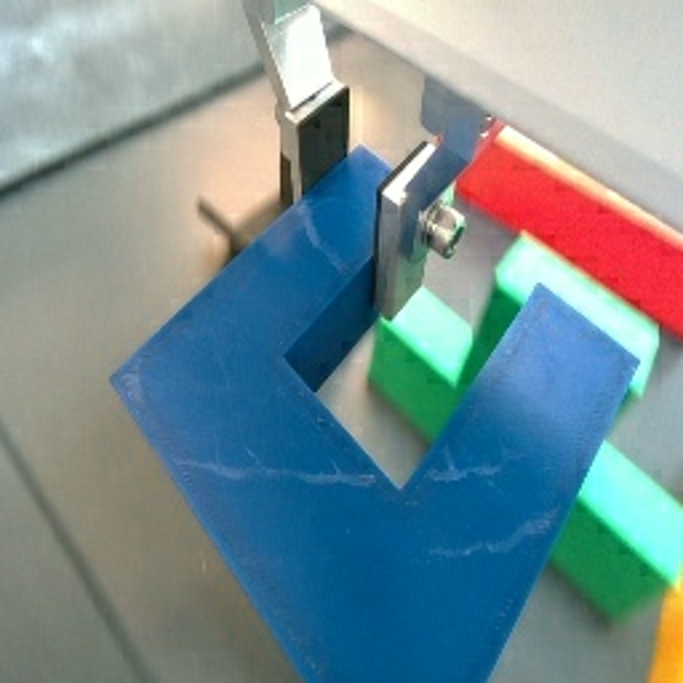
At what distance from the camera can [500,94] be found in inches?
2.61

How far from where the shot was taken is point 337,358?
0.461 feet

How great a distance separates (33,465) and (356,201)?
0.665 ft

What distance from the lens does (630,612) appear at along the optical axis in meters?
0.209

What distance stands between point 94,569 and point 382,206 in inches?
7.35

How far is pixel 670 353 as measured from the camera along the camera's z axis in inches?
11.99

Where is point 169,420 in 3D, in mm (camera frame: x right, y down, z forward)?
(-44, 16, 110)

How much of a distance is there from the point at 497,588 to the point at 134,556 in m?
0.177

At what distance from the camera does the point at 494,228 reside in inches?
14.24

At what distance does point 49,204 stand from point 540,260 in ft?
1.149

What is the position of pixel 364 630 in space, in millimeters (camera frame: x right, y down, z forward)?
(6, 47, 89)

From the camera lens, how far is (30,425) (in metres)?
0.230

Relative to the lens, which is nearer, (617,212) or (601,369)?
(601,369)

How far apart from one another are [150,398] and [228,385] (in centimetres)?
2.1

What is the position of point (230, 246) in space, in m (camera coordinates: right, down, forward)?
(-0.079, -0.054, 0.319)

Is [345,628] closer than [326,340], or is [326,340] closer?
[345,628]

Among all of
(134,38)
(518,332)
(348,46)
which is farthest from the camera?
(348,46)

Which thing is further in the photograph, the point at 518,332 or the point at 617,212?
the point at 617,212

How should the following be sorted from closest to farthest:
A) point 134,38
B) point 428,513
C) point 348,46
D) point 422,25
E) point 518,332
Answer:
1. point 422,25
2. point 428,513
3. point 518,332
4. point 134,38
5. point 348,46

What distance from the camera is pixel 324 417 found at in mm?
110

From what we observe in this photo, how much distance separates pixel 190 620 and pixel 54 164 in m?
0.304

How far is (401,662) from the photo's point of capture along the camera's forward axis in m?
0.086

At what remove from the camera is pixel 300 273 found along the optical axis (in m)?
0.131
